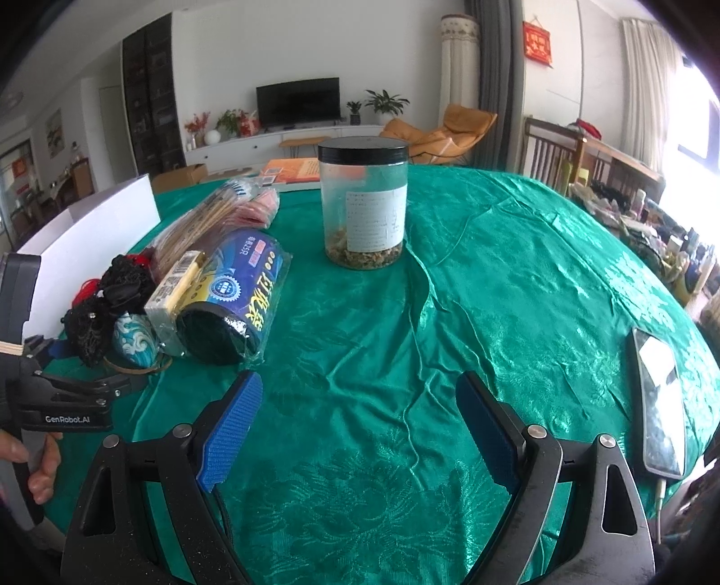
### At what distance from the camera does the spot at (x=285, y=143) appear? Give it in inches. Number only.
92.0

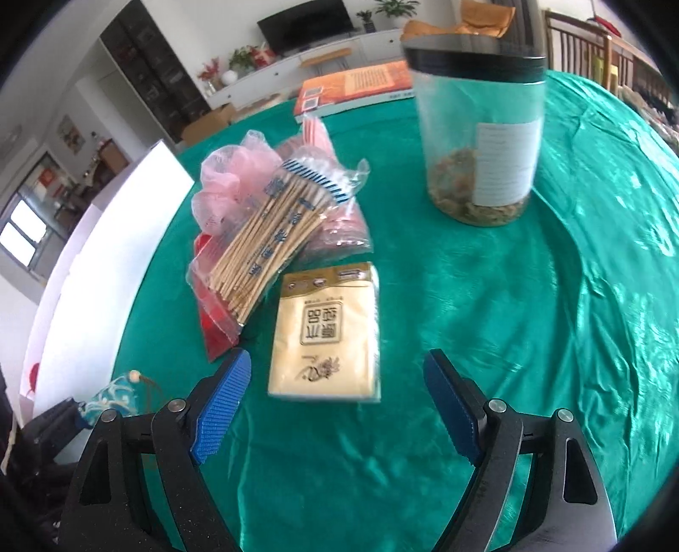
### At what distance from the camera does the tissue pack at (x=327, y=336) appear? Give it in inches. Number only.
5.2

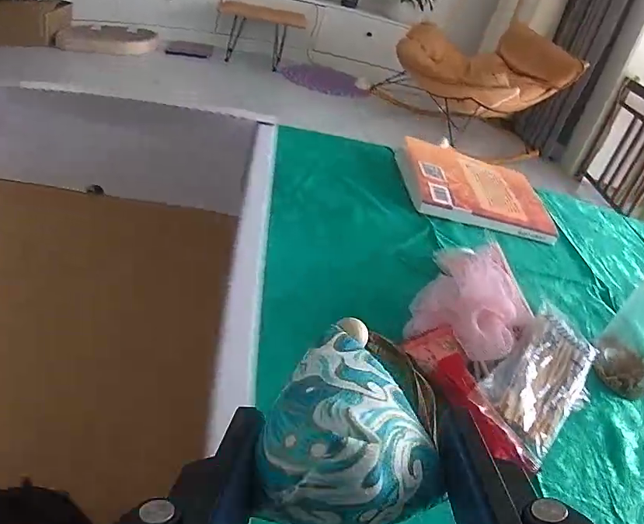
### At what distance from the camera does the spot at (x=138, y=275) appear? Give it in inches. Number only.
14.1

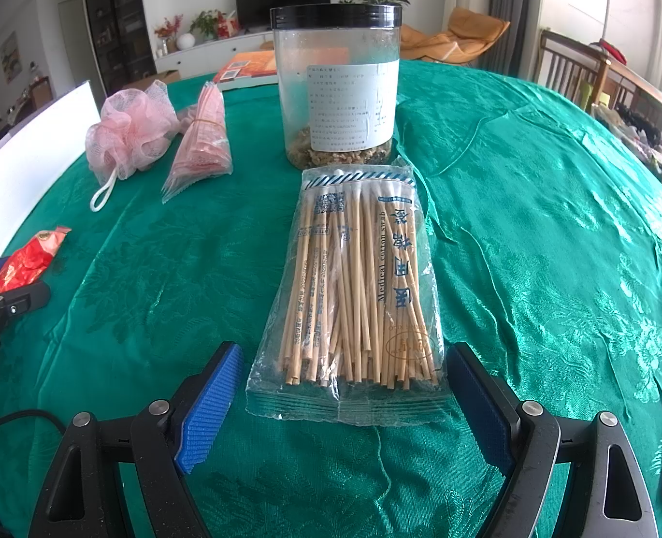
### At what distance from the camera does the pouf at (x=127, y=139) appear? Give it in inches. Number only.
7.8

